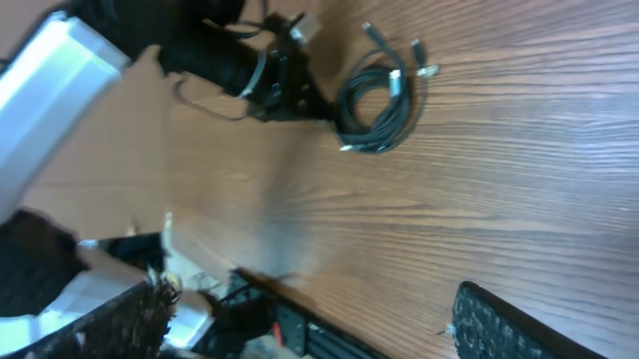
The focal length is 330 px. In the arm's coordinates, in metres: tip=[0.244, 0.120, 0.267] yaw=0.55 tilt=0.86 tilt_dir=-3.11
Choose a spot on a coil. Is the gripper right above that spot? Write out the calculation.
Coil: at (379, 100)
Going straight down, the gripper lands at: (536, 207)
Offset right in the image ≈ -0.171 m
Offset up in the image ≈ 0.119 m
Image right, in the arm's axes = (cos(yaw), sin(yaw)) = (cos(0.55), sin(0.55)) = (0.853, 0.523)
Image up, in the arm's axes = (-sin(yaw), cos(yaw)) = (-0.523, 0.853)
Move = offset right · image right + offset up · image up = -0.171 · (0.853, 0.523) + 0.119 · (-0.523, 0.853) = (-0.208, 0.012) m
Goal = tip + move = (0.244, 0.120) + (-0.208, 0.012) = (0.036, 0.132) m
Distance to move = √((-0.208)² + 0.012²) = 0.208 m
Lined up (within 0.02 m)? 0.208 ≥ 0.02, so no
